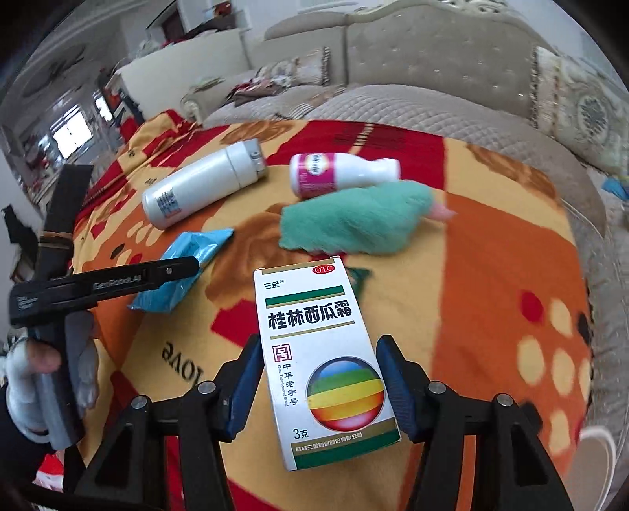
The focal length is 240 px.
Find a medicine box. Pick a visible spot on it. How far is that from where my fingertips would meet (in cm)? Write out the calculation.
Where the fingertips would meet: at (318, 346), depth ~ 12.9 cm
Medicine box: at (318, 353), depth ~ 10.4 cm
Forward = object depth - fingertip depth = 10.4 - 12.9 = -2.5 cm
Right of the fingertips ~ 0.0 cm
Down from the fingertips ~ -0.3 cm
Distance = sqrt(forward**2 + right**2 + down**2) = sqrt((-2.5)**2 + 0.0**2 + (-0.3)**2) = 2.5 cm
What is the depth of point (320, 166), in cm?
21.8
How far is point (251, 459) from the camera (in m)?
0.12
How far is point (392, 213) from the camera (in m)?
0.16
